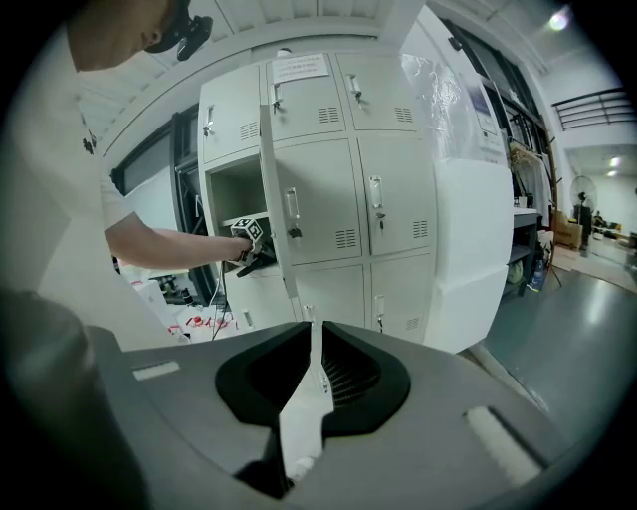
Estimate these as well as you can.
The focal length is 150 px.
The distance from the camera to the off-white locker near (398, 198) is 0.483 meters.
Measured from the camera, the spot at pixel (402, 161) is 0.454 meters away.
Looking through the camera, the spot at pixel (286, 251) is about 0.297 meters away.
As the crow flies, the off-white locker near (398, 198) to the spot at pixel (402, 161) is 0.138 meters.
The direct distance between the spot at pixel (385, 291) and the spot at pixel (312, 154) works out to 0.574 meters.
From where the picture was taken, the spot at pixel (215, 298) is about 1.427 meters away.
